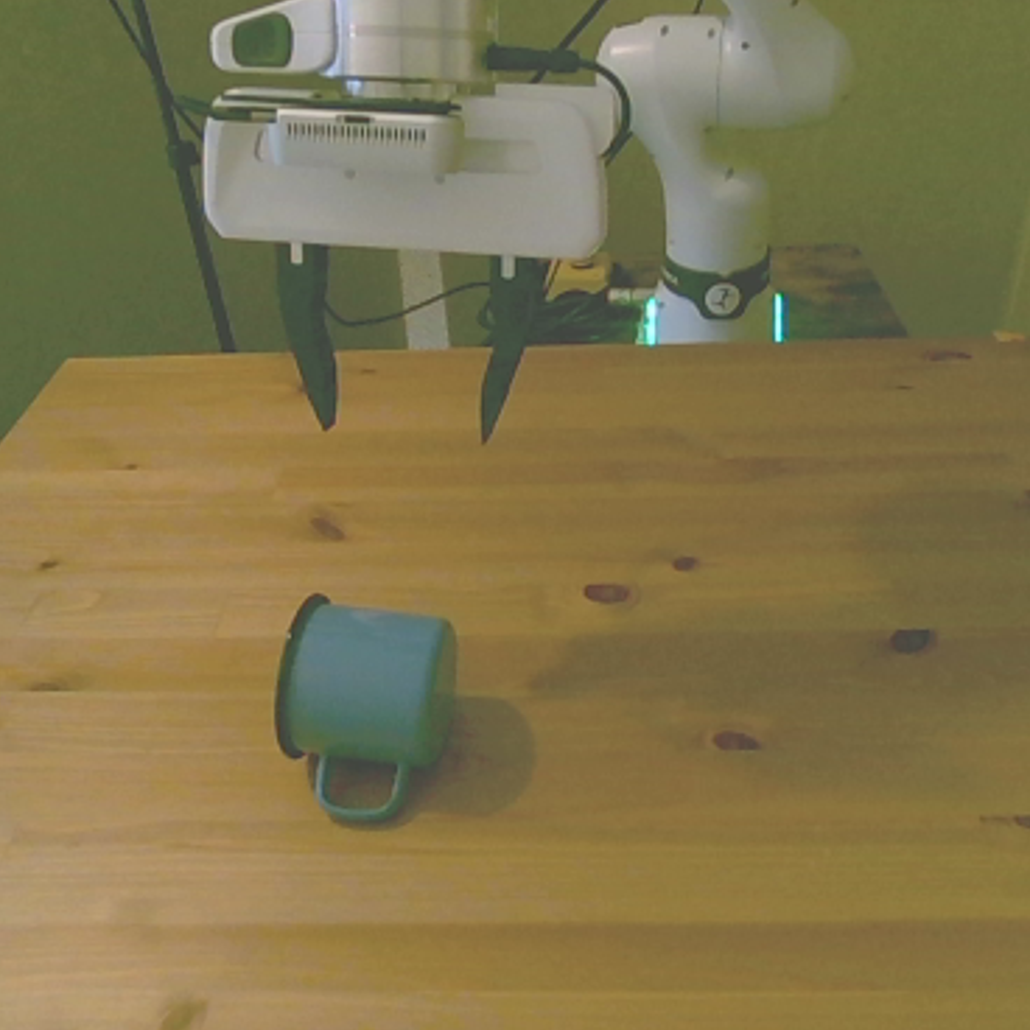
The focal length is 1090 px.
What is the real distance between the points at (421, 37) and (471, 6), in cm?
2.9
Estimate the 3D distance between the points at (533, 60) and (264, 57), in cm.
12.4
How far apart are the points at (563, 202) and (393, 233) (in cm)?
8.6
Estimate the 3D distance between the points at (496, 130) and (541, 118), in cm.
2.3
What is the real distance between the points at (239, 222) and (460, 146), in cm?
12.0
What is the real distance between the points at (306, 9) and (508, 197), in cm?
12.1
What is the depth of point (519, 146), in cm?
51.0
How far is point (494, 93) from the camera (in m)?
0.503
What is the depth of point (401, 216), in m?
0.527
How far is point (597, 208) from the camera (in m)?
0.512
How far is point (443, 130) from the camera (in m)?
0.514
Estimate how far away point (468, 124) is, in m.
0.509
